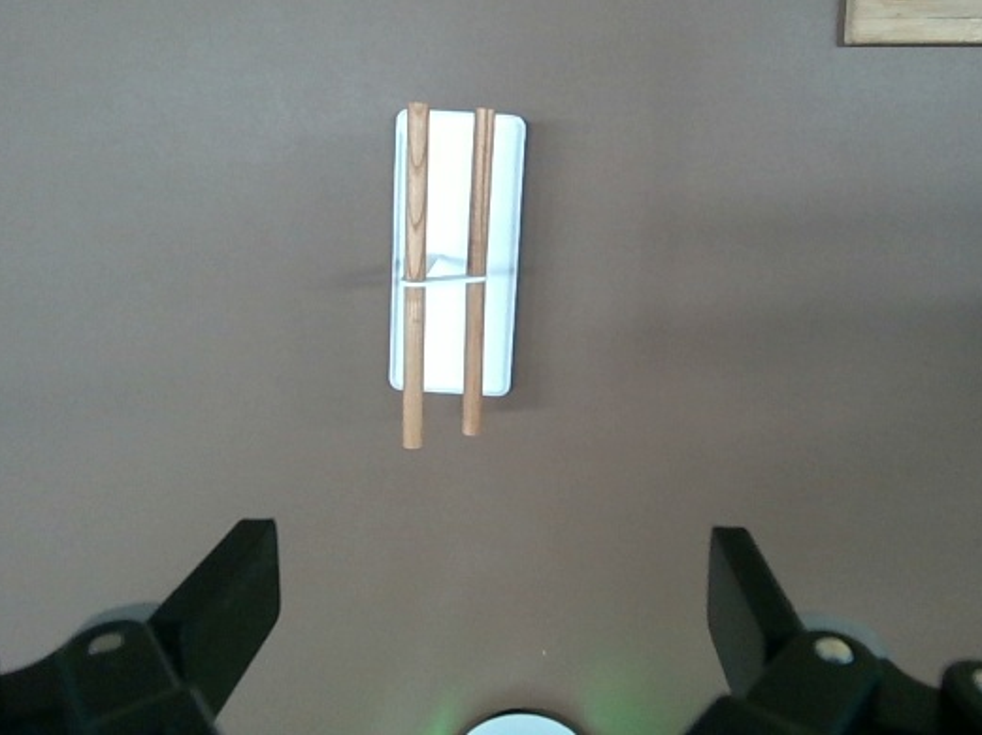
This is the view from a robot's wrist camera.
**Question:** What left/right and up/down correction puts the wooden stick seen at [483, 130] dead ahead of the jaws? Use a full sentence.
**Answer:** The lateral and vertical move bringing the gripper in line with the wooden stick seen at [483, 130] is 3.0 centimetres left and 14.1 centimetres up.

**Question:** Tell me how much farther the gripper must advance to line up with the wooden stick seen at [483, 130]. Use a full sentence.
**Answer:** In the pointing direction, the distance still to close between the jaws and the wooden stick seen at [483, 130] is 34.9 centimetres.

